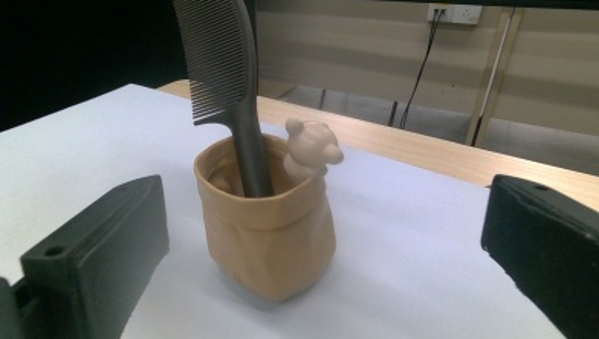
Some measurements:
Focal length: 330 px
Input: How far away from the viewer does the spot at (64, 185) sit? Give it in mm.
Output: Approximately 311 millimeters
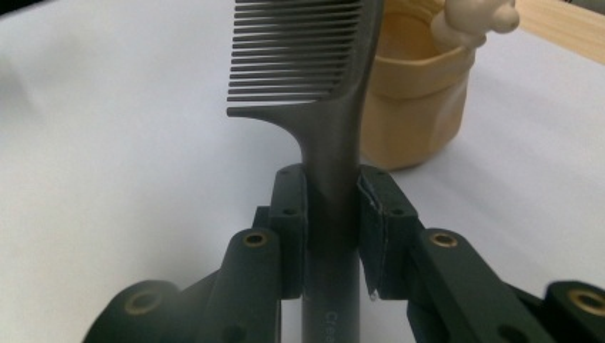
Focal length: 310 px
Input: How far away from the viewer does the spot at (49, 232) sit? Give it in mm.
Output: Approximately 198 millimeters
